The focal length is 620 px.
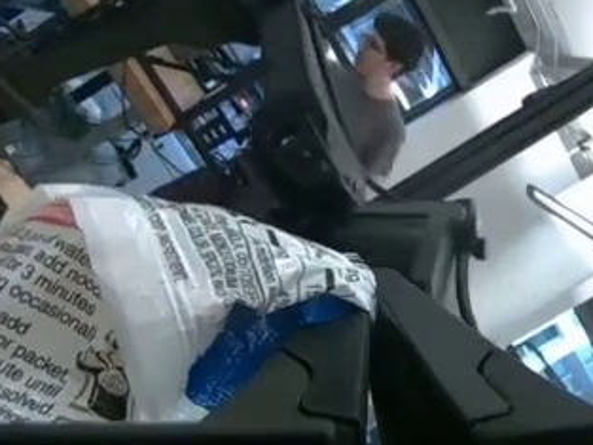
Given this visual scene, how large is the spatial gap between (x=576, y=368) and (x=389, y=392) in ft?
18.339

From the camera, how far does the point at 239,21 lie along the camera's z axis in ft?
1.746

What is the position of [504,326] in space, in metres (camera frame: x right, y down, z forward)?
(1.659, 0.825, 4.865)

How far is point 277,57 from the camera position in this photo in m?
0.425

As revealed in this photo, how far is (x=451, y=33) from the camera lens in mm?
4656

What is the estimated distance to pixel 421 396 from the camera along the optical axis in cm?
7.2

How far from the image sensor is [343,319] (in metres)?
0.084

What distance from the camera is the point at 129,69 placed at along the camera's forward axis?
1878 millimetres

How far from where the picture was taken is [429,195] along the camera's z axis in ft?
2.266

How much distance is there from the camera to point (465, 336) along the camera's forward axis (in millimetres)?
78

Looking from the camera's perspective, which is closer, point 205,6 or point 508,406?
point 508,406

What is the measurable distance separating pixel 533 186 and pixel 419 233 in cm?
456.9

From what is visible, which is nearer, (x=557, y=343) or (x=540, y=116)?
(x=540, y=116)

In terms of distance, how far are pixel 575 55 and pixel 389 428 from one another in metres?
4.703

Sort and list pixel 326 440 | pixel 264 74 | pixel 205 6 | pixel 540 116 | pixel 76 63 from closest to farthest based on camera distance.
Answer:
pixel 326 440, pixel 264 74, pixel 205 6, pixel 76 63, pixel 540 116

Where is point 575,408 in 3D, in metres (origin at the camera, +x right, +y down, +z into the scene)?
(0.028, 0.018, 0.060)

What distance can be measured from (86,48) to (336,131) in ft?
1.063
